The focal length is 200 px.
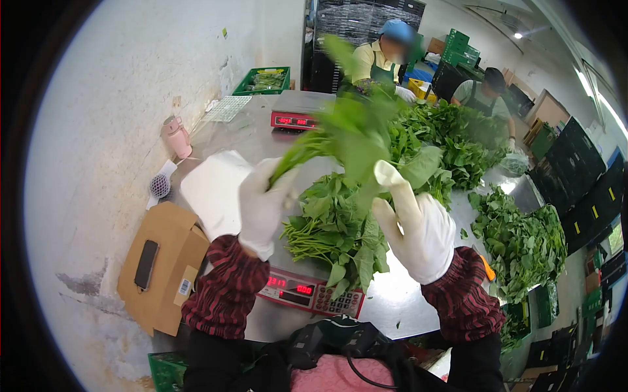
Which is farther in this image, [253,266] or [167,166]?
[167,166]

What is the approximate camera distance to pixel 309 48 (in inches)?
96.57

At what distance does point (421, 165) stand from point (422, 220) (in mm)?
164

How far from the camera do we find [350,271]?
47.7 cm

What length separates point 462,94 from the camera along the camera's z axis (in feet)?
4.114

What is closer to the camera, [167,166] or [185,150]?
[167,166]

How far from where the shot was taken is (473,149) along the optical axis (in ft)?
2.646

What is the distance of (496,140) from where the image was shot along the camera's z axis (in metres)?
0.898

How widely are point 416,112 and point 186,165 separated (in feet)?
4.581

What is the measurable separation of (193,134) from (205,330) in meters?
1.070

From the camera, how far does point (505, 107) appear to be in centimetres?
110.9

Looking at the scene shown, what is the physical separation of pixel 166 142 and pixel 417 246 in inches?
42.32

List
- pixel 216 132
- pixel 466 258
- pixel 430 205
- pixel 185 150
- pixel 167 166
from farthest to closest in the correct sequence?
pixel 216 132 → pixel 185 150 → pixel 167 166 → pixel 466 258 → pixel 430 205

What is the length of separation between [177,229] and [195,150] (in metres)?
0.534

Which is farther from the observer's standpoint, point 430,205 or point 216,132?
point 216,132

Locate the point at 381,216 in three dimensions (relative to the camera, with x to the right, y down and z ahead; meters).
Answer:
(0.051, 0.011, 0.203)

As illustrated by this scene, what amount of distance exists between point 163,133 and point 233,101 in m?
0.567

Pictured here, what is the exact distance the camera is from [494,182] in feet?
3.240

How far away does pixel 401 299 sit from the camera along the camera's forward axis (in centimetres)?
57.8

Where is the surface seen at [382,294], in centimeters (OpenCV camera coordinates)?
(16.1, 27.9, 58.2)

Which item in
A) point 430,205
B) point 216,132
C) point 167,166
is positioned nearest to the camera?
point 430,205

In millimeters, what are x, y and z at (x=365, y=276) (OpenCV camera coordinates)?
(72, 152, 414)

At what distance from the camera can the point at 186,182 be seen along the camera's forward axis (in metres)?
0.657
